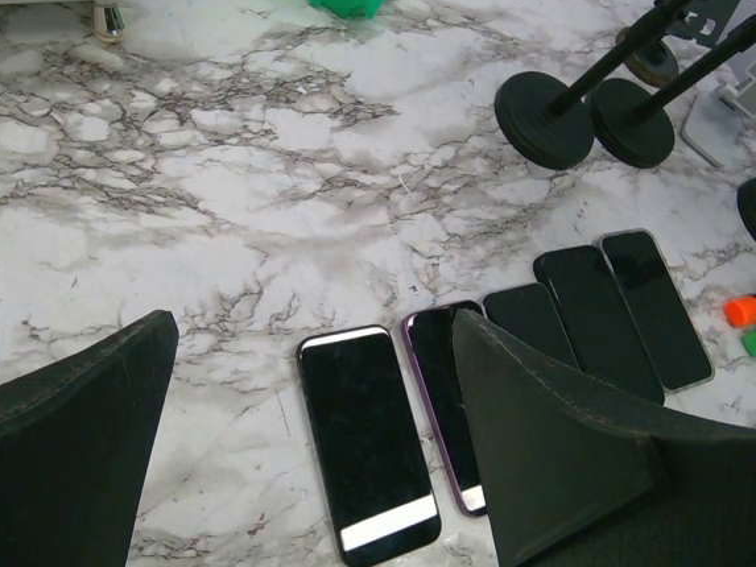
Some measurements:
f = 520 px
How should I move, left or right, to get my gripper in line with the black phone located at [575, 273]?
right
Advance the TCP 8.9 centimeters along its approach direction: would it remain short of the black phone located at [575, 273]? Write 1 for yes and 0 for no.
1
